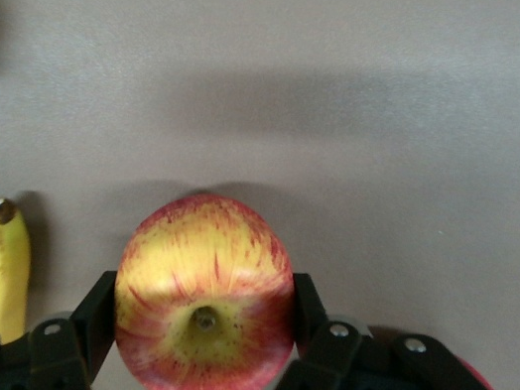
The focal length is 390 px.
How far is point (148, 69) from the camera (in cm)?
18.1
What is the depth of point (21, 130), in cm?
18.2
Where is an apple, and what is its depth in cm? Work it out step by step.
Position in the image: (204, 282)
Edge pixels: (115, 291), (294, 291)
Size in pixels = 294 − 115 = 179 px
Real size ≈ 6.1 cm
Distance = focal length × real size / size in pixels = 390 × 6.1 / 179 = 13.3 cm
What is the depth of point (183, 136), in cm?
18.7
